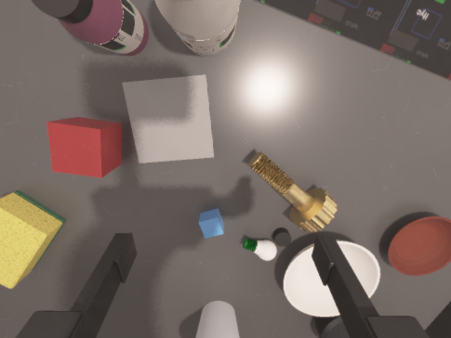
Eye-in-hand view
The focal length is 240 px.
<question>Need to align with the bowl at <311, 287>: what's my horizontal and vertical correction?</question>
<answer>right 115mm and down 185mm</answer>
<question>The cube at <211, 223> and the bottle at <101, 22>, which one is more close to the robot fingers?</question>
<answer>the cube</answer>
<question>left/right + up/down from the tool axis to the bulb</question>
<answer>right 43mm and down 114mm</answer>
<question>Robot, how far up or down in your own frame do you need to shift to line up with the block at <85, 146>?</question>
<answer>up 16mm</answer>
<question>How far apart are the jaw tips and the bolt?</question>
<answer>about 145mm</answer>
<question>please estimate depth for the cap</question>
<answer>about 282mm</answer>
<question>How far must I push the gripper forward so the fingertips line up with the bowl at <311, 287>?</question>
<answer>about 111mm</answer>
